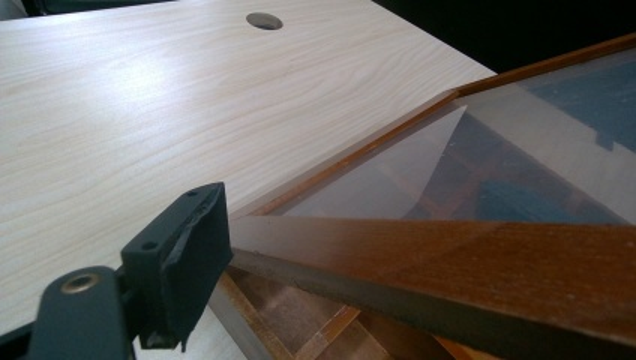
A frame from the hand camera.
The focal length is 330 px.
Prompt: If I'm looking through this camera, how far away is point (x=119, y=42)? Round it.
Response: The depth is 34 centimeters.

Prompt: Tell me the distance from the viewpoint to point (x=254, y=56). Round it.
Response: It's roughly 38 centimeters from the lens.

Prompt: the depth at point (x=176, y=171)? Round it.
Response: 25 centimeters from the camera.

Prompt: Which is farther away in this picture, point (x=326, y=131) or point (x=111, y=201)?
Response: Point (x=326, y=131).

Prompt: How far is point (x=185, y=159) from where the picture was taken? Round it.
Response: Its depth is about 26 centimeters.

